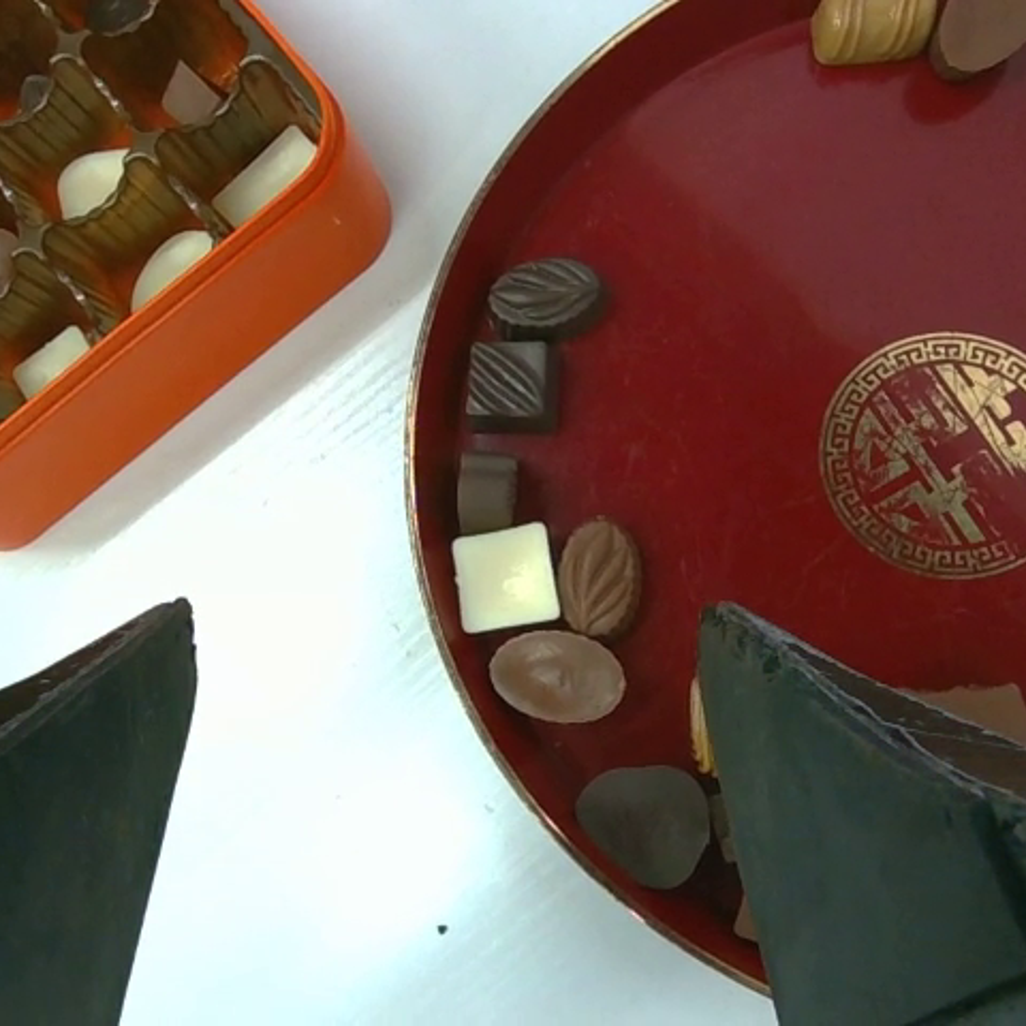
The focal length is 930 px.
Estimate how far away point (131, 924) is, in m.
0.119
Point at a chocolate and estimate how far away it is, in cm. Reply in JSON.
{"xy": [642, 806], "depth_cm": 24.3}
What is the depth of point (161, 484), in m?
0.302
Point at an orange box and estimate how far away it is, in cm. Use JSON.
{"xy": [176, 343], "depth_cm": 26.2}
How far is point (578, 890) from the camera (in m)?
0.264
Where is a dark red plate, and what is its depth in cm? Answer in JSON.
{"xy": [975, 283], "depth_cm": 26.1}
